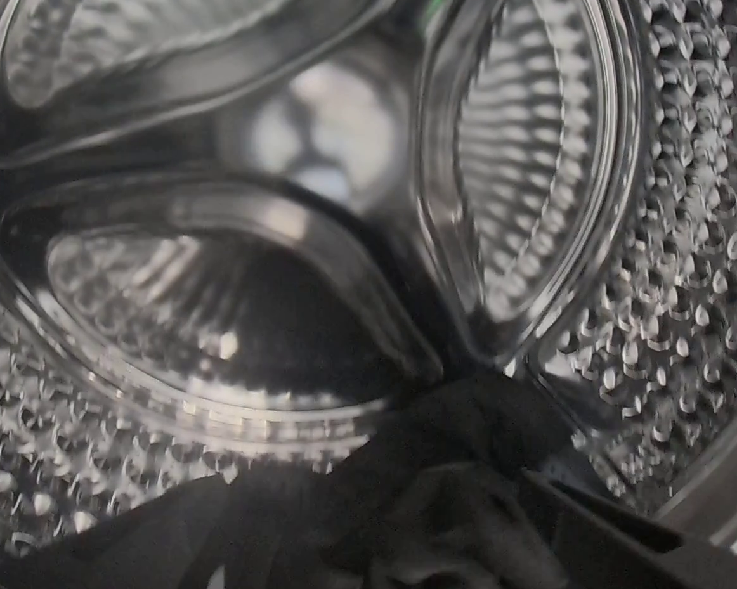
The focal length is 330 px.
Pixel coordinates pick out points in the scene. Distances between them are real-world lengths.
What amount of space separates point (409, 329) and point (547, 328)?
14.1cm

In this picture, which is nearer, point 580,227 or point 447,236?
point 447,236

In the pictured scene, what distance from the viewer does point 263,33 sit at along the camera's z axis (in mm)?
131

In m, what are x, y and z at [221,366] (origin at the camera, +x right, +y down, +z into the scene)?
(-0.118, 0.057, 0.246)

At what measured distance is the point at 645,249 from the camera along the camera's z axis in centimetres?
21.5

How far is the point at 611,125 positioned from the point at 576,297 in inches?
6.04

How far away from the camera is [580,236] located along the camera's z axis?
262 millimetres

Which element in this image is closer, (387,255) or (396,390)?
(387,255)

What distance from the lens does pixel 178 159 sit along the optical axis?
0.15 metres

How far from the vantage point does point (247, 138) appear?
0.16 m

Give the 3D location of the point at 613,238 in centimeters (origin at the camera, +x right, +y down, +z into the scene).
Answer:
(21.0, -5.0, 24.4)

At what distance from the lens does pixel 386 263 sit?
20.8 cm

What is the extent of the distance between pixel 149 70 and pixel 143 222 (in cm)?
8.6

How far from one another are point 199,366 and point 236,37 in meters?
0.23

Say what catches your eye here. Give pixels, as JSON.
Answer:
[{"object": "drum", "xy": [328, 116]}]

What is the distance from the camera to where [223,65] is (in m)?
0.14

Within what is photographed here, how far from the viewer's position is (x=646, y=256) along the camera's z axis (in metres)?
0.21

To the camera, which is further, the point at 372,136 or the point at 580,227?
the point at 580,227
